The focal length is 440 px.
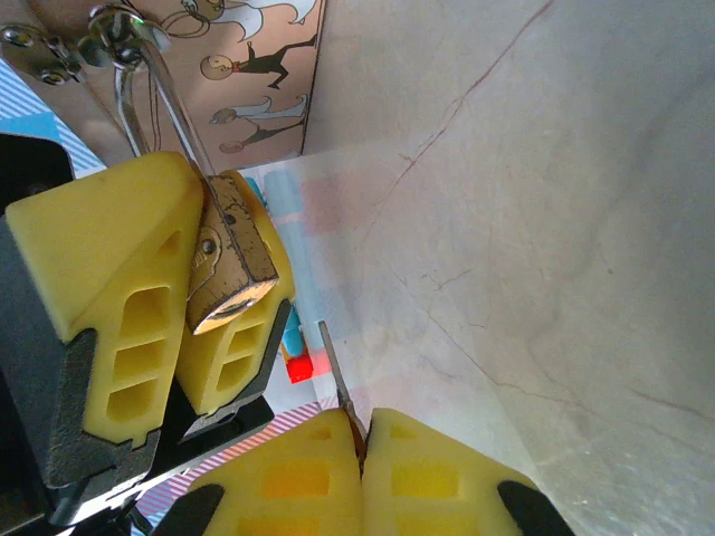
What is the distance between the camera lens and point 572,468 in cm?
7.2

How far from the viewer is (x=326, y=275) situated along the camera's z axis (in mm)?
258

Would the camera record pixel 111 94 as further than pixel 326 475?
Yes

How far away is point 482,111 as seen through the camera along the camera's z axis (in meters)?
0.07

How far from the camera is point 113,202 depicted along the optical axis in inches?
3.39

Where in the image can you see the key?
[335,374]

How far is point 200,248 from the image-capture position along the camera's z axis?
0.09 metres

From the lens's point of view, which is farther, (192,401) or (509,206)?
(192,401)

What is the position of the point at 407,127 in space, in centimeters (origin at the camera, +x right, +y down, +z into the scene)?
(1.2, -3.2, 9.7)

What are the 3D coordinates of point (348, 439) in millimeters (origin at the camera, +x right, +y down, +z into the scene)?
(-1, 30, 77)

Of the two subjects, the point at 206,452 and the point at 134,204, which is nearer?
the point at 134,204

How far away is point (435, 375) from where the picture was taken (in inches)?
4.89

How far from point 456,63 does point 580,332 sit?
47 mm

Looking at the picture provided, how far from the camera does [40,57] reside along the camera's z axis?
0.362ft

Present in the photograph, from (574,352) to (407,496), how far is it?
0.03 metres

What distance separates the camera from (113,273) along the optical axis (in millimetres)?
80

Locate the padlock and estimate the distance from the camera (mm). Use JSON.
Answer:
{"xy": [229, 255], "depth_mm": 89}

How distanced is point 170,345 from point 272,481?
42mm

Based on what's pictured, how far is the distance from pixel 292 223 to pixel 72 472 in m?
0.27
